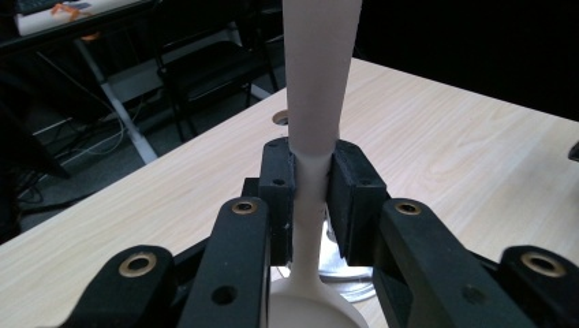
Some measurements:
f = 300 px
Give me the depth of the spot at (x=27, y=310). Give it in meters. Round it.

Maybe 0.33 m.

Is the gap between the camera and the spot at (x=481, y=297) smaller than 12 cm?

Yes

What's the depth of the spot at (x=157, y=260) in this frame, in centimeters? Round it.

Around 6 cm.

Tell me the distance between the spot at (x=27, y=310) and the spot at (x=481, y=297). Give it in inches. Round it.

approx 18 in

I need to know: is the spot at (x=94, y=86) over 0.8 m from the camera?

Yes

